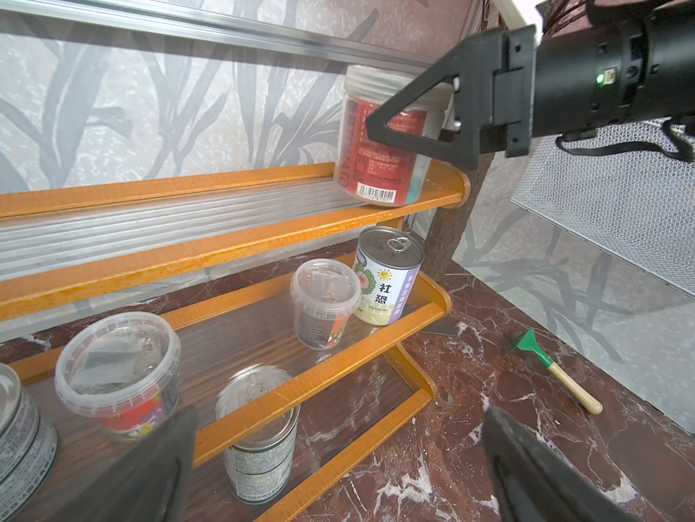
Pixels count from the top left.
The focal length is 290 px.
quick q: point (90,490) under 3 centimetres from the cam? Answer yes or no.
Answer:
no
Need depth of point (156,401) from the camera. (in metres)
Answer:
I'd estimate 0.204 metres.
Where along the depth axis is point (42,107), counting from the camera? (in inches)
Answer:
Estimated at 13.1 inches.
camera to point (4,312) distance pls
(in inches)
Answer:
Maybe 4.8 inches.
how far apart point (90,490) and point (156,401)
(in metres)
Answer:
Somewhere around 0.168 metres.
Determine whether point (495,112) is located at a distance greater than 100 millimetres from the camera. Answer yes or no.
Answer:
yes
